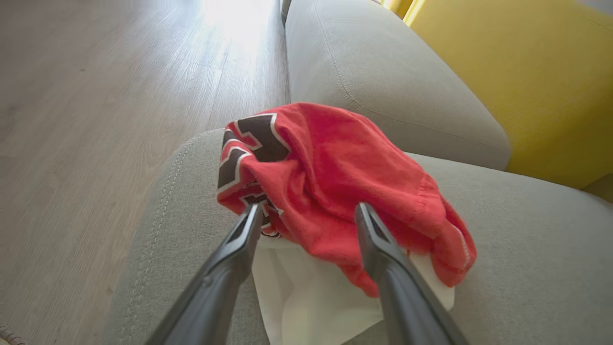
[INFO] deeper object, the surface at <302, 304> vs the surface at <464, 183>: surface at <464, 183>
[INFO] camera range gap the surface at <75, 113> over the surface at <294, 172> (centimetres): 51.7
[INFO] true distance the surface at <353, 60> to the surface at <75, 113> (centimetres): 79.8
